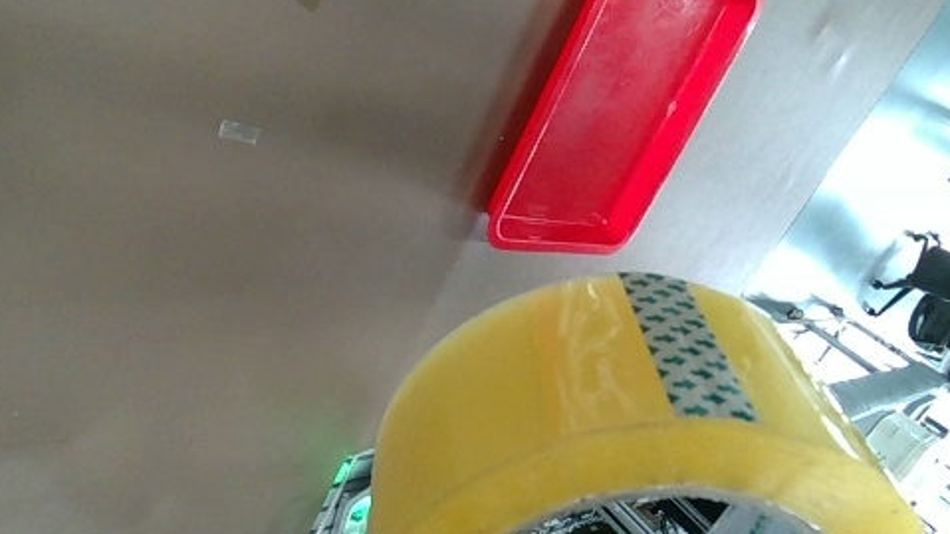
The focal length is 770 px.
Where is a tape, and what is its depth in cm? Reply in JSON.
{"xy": [590, 392], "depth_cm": 12.7}
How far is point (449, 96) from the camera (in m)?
0.676
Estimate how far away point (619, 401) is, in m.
0.123
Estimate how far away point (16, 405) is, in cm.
58.8
